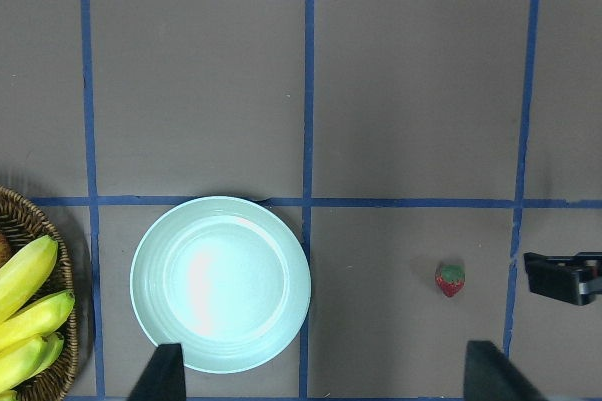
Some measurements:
left/right distance from the fingertips to the plate at x=219, y=282
(in metres) Round it. Answer in a sentence. It comes to 0.10 metres to the left.
